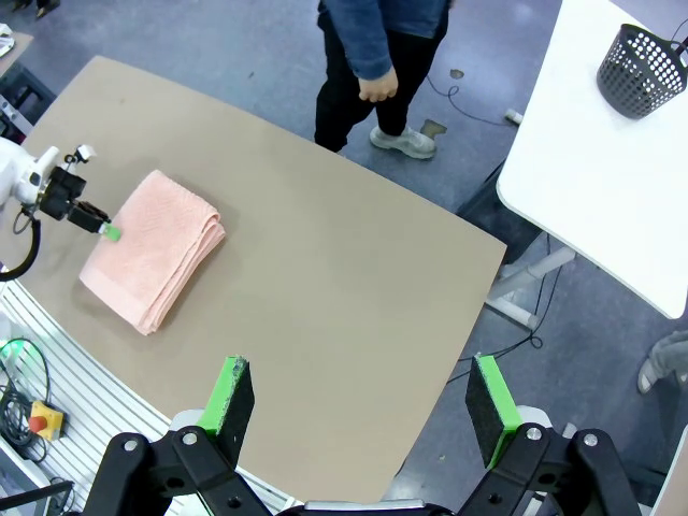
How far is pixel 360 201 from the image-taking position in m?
0.74

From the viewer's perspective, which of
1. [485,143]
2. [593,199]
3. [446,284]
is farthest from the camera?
[485,143]

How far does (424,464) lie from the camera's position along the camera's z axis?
146.6 cm

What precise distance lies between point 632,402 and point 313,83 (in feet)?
7.71

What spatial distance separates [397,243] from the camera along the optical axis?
2.351ft

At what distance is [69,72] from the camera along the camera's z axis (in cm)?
193.1

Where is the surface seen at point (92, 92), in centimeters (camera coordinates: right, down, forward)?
(-67.1, -45.9, 80.6)

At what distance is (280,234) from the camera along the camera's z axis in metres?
0.71

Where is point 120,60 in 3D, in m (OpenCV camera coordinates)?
(-1.430, -1.305, 1.939)

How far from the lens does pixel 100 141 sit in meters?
0.76

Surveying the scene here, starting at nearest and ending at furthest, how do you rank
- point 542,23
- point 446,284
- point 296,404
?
point 296,404, point 446,284, point 542,23

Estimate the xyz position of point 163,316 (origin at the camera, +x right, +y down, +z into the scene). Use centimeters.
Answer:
(-32.3, 9.1, 63.7)

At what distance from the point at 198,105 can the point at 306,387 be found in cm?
65.0

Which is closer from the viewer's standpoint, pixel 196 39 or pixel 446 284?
pixel 446 284

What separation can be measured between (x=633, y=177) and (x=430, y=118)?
3.996 feet

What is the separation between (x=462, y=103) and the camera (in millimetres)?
1885

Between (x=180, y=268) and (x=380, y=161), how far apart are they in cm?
131.2

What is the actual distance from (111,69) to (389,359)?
3.327 ft

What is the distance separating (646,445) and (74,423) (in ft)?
7.97

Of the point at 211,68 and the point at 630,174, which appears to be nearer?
the point at 630,174

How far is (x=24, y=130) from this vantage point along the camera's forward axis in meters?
1.37

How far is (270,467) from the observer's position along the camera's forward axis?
600 millimetres

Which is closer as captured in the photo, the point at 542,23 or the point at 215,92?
the point at 215,92
